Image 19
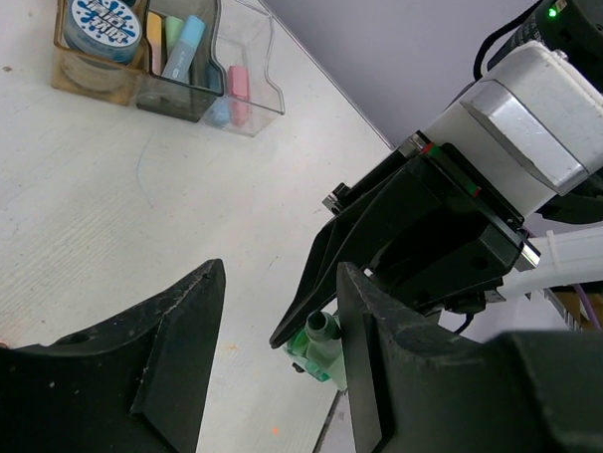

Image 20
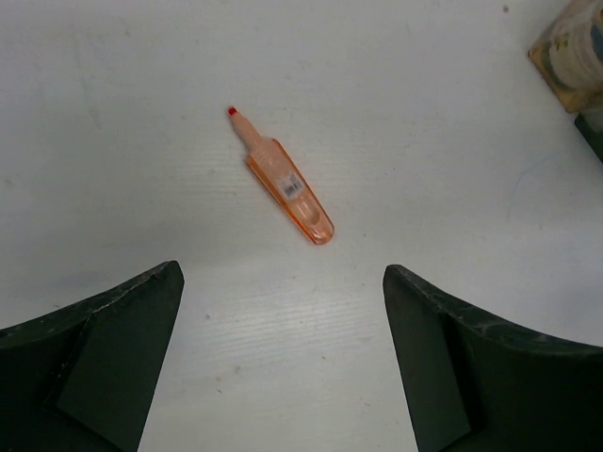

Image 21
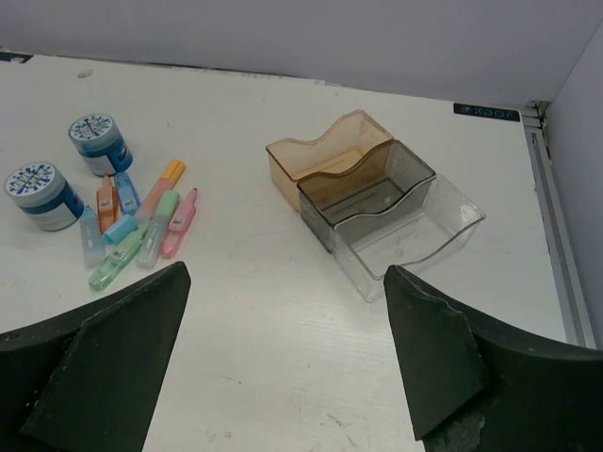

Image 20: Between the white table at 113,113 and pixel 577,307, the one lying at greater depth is pixel 577,307.
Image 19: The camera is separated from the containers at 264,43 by 0.526 m.
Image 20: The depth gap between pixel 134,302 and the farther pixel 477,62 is 0.205 m.
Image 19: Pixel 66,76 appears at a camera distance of 0.373 m.
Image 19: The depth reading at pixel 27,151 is 0.345 m.
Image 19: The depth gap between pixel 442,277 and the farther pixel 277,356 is 0.253 m.
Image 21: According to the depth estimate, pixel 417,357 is 0.111 m from the camera.
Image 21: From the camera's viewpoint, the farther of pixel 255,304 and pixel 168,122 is pixel 168,122.
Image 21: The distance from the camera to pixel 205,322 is 0.419 m.
